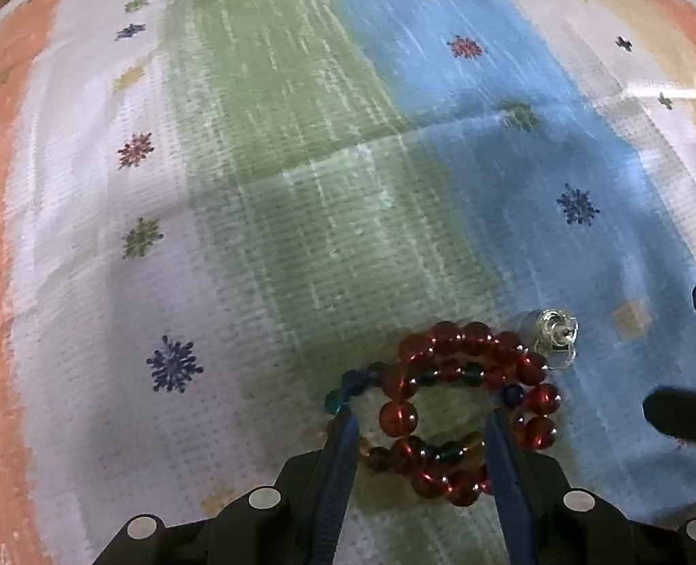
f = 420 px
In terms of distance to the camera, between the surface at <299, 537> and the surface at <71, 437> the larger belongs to the surface at <71, 437>.
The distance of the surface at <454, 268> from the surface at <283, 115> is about 11.1 cm.
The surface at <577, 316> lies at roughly 15.9 cm from the camera.
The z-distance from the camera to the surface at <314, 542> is 6.8 cm.
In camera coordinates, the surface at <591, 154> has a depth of 18.7 cm.
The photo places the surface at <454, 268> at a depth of 16.7 cm.
